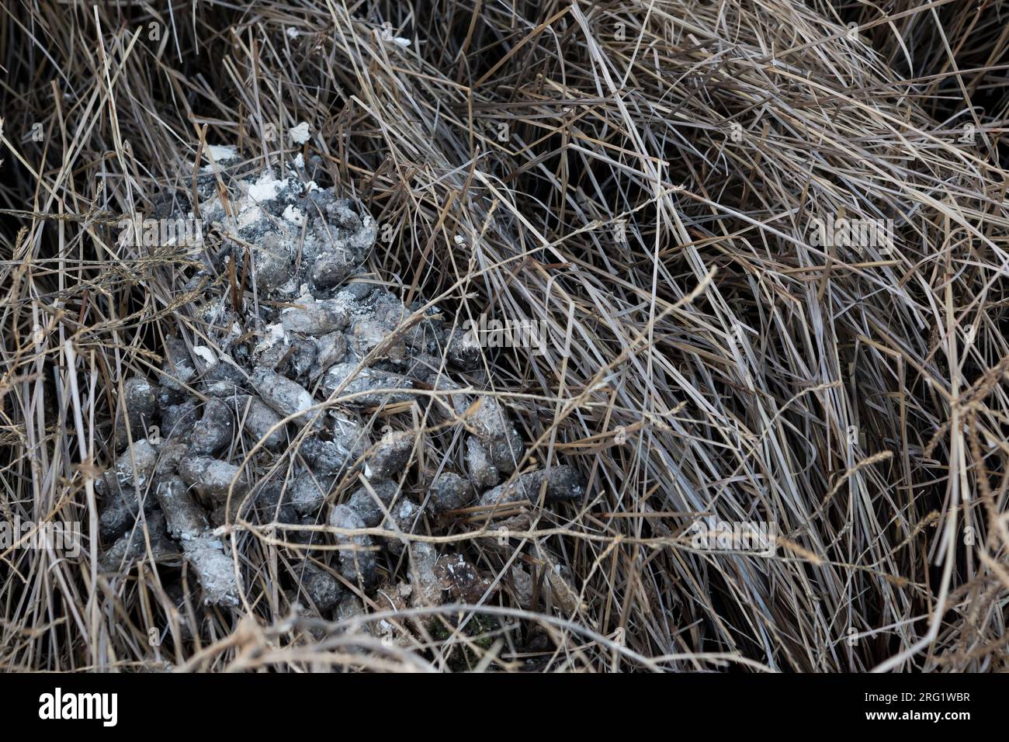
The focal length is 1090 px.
Please report the distance between the lens and the pile of pellets seen at (310,416). -> 49.5cm
how far is the spot at (272,222) from the pile of pellets seen at (310,416) in real life -> 11.1cm
Let me know whether the spot at (272,222) is farther from the camera than 24cm. Write 1 for yes and 0 for no. -> 1
Range to the spot at (830,632)? -> 48.3cm
between the spot at (501,211) and the spot at (481,584) which is further from camera -> the spot at (501,211)
